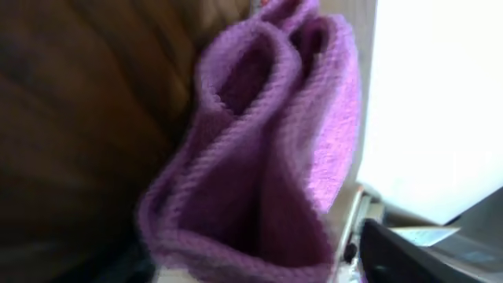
**Current distance from fingertips to the magenta-pink cloth at (234, 200)?**
approx 0.021 m

